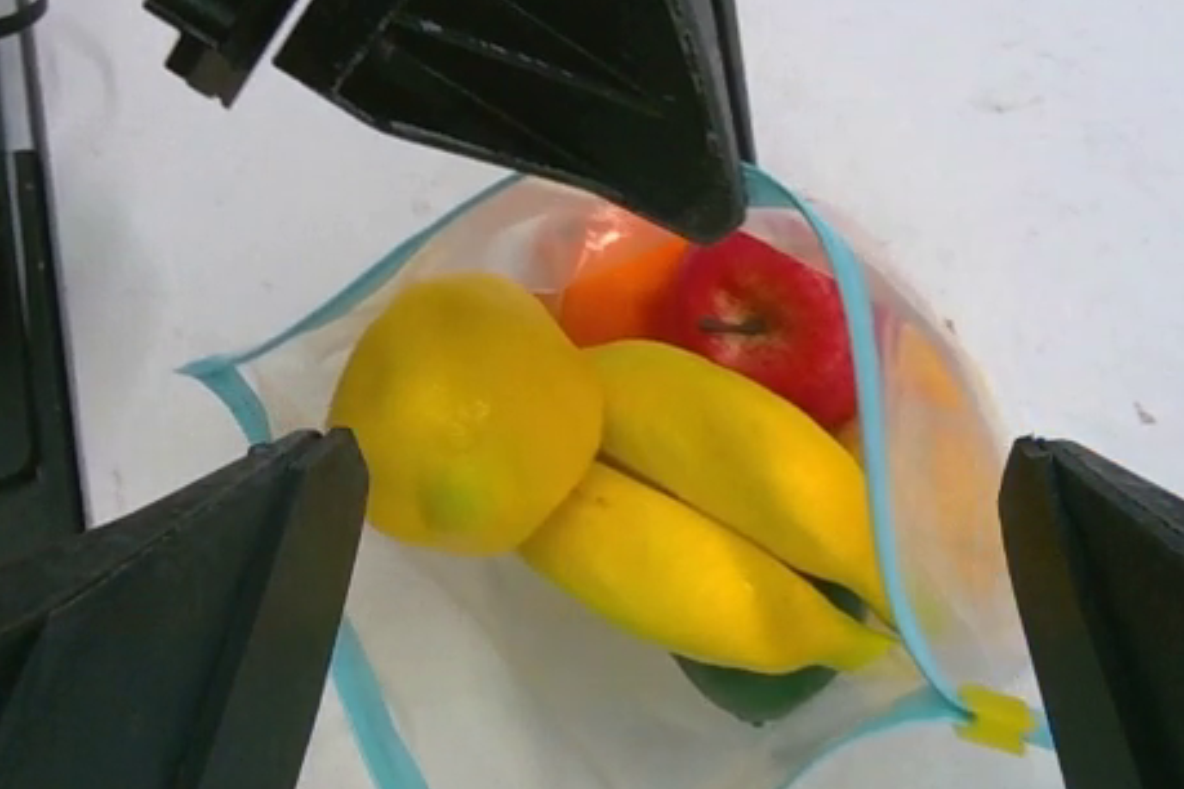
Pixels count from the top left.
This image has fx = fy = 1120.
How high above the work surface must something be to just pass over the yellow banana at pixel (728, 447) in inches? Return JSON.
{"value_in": 6.4}
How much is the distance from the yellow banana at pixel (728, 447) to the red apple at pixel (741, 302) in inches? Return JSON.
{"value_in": 3.0}
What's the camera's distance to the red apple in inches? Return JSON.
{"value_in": 13.8}
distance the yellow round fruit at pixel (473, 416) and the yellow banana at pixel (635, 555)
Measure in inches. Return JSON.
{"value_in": 2.3}
